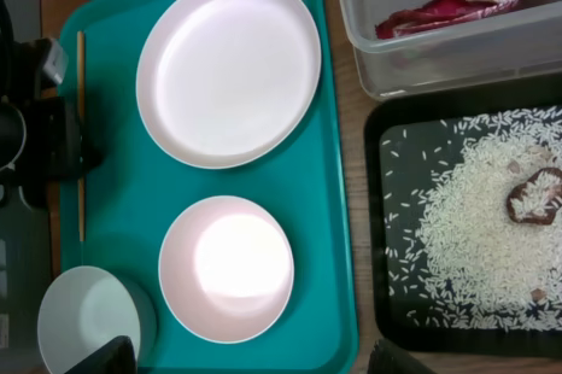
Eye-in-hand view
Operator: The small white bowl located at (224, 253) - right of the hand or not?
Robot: no
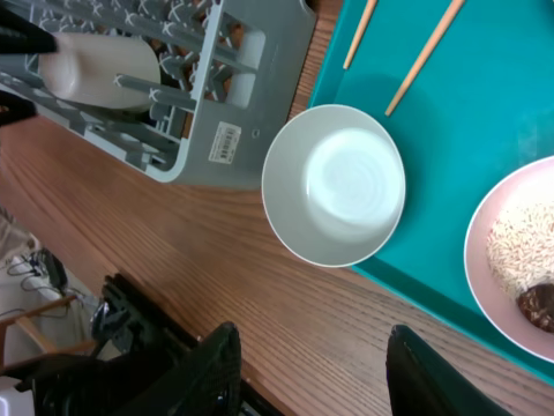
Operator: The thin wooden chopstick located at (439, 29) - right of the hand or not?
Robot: yes
